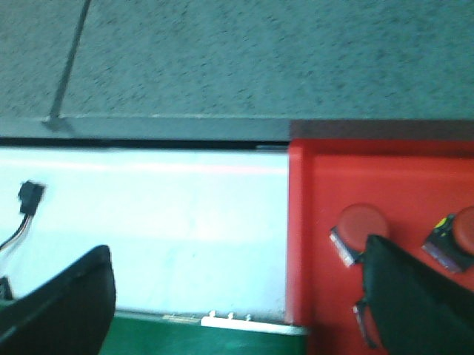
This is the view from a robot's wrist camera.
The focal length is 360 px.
| range to the small black plug at column 30, row 194 | 0.41 m |
| sideways alignment to the small black plug at column 30, row 194 | left: 0.24 m |
| the red tray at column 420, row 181 left-right offset from the fingertips | right: 0.17 m |
| end effector approach distance the red tray | 0.23 m |
